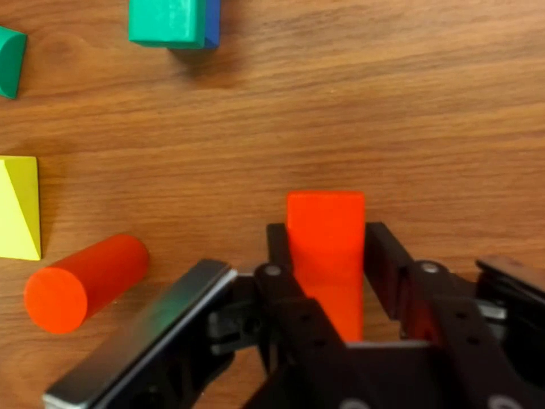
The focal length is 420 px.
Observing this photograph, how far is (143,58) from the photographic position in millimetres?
217

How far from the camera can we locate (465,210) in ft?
0.66

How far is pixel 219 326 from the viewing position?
0.10m

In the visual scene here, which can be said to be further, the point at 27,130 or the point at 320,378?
the point at 27,130

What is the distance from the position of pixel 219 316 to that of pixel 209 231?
12.5cm

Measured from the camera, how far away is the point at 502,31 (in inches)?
7.40

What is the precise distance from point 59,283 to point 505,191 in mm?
205

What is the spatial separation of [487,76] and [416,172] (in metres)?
0.05

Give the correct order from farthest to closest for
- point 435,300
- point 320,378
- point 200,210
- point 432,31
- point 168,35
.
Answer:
point 200,210 → point 432,31 → point 168,35 → point 435,300 → point 320,378

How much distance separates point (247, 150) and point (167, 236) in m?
0.07

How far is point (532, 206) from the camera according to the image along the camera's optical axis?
0.646 ft

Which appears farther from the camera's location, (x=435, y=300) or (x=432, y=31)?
(x=432, y=31)

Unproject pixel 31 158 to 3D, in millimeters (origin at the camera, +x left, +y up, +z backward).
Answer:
(134, 26, -229)

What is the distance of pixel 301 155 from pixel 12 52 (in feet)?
0.54

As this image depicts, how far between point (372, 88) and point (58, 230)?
0.625 ft

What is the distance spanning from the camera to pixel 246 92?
0.21 metres

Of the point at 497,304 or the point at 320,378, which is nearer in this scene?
the point at 320,378

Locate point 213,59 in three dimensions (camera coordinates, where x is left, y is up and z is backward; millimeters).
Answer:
(30, 74, -211)

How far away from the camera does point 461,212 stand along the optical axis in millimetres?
203

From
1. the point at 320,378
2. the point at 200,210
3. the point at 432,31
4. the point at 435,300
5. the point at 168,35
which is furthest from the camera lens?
the point at 200,210

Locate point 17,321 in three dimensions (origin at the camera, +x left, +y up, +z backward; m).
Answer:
(0.158, -0.072, -0.253)

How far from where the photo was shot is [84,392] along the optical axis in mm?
78

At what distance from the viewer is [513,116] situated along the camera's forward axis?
192 mm
